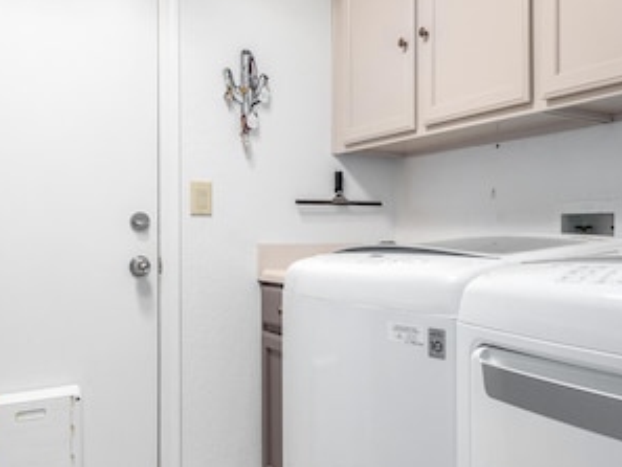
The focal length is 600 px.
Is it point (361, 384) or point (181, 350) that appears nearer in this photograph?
point (361, 384)

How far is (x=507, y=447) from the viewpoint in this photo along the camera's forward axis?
775mm

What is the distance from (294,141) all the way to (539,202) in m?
0.92

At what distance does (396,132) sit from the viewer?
197cm

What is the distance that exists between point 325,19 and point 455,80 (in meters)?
0.79

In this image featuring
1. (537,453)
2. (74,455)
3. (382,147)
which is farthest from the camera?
(382,147)

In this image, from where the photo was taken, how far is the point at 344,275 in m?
1.16

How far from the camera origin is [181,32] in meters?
2.06

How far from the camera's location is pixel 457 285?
3.02 feet

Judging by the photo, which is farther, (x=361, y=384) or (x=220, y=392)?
(x=220, y=392)

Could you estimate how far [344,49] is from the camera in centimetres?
223

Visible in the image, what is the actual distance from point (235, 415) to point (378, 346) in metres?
1.23

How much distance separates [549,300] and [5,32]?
5.71ft

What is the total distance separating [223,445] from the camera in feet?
6.90

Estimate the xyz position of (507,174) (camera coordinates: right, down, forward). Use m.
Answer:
(0.68, -0.20, 1.96)

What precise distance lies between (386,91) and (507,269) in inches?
48.5

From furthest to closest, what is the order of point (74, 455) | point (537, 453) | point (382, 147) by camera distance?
1. point (382, 147)
2. point (74, 455)
3. point (537, 453)

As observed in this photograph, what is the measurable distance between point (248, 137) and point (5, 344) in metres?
0.99

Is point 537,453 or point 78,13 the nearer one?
point 537,453

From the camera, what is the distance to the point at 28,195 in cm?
185

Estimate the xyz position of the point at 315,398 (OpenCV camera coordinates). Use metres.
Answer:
(0.02, 0.34, 1.24)

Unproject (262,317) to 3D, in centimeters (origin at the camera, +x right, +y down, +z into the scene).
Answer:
(-16, 30, 216)

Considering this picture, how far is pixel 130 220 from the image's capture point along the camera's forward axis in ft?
6.50
